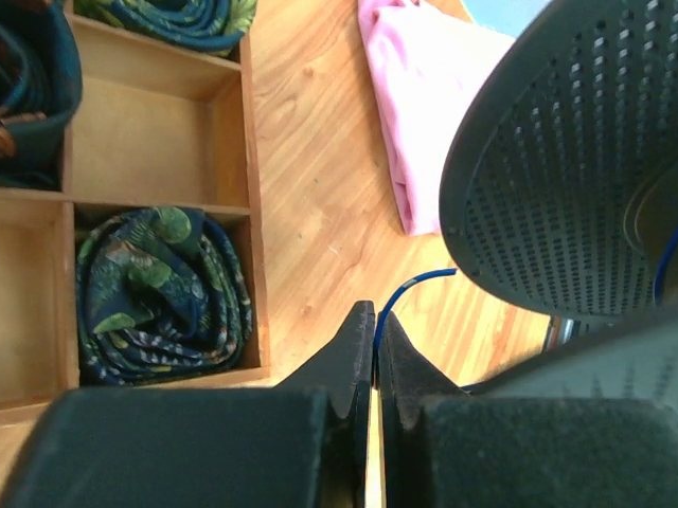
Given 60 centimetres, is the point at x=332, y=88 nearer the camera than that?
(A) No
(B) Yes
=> (B) Yes
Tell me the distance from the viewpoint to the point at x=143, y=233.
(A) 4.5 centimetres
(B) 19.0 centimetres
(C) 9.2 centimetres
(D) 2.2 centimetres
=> (B) 19.0 centimetres
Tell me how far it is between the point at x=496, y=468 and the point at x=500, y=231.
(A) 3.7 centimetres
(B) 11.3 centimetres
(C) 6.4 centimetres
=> (B) 11.3 centimetres
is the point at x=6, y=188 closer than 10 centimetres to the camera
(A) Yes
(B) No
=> (B) No
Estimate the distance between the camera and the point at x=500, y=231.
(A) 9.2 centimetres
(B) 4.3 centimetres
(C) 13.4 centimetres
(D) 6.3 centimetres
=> (C) 13.4 centimetres
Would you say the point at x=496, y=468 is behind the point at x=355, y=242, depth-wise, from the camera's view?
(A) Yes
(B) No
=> (B) No
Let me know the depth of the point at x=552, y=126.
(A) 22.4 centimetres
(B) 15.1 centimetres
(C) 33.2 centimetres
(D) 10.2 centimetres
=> (D) 10.2 centimetres
